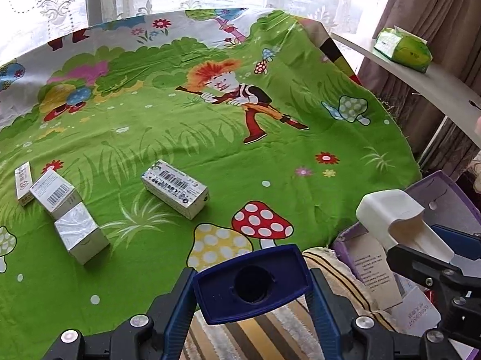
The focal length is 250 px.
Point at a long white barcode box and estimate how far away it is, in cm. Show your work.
Position in the image: (174, 188)
Edge pixels: (164, 202), (184, 173)
Size in the image = sqrt((184 - 164)^2 + (202 - 173)^2) = 35 px
True size ≈ 3.7 cm
Distance = focal length * true size / size in the image = 250 * 3.7 / 35 = 26.4 cm
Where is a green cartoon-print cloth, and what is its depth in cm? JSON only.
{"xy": [173, 129], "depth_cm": 34.7}
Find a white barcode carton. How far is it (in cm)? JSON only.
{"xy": [51, 196], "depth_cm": 20.7}
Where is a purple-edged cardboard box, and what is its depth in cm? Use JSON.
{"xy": [442, 198], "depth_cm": 37.5}
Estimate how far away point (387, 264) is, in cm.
25.7
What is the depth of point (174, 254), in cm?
23.2
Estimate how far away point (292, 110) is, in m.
0.407
